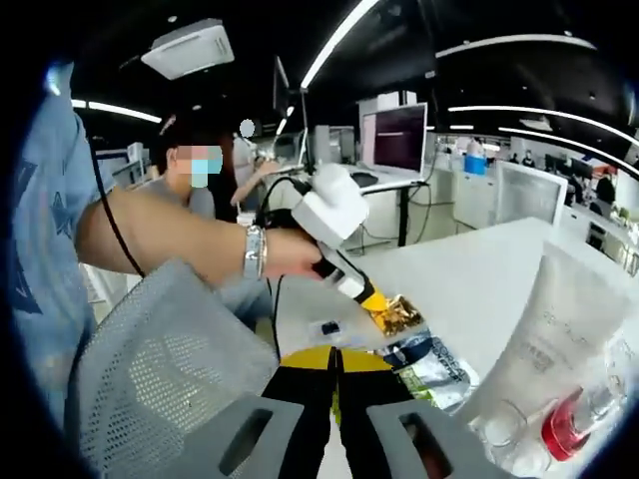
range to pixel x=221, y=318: 18.0 centimeters
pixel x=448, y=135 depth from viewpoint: 388.8 centimeters
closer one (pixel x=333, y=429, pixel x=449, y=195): Pixel x=333, y=429
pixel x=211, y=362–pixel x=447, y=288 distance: 35.2 centimeters
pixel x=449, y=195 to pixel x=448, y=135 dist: 209.0 centimeters
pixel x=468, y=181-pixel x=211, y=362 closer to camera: Pixel x=211, y=362
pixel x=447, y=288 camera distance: 32.0 centimeters
